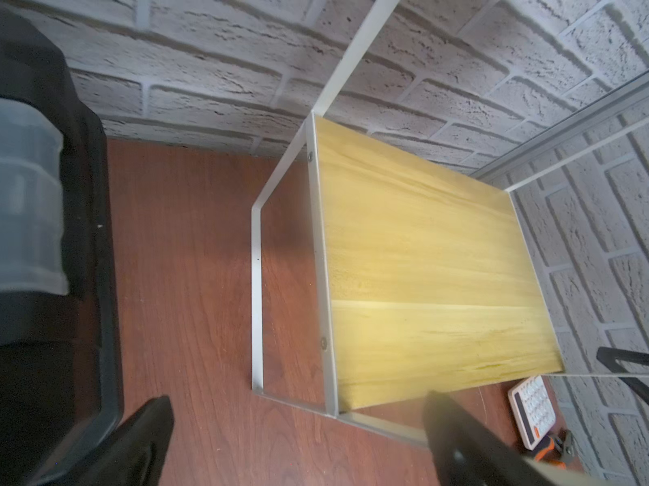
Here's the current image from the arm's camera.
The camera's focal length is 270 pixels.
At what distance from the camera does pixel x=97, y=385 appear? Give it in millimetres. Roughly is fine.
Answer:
127
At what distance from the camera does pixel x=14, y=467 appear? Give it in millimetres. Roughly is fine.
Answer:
76
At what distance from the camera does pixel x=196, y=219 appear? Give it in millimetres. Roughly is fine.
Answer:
300
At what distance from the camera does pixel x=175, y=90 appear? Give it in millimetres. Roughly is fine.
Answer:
266
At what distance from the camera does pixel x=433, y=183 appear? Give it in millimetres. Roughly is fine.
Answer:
289
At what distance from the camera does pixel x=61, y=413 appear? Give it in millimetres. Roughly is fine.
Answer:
88
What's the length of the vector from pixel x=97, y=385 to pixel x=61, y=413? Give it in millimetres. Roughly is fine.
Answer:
46
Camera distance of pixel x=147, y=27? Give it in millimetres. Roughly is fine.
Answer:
211
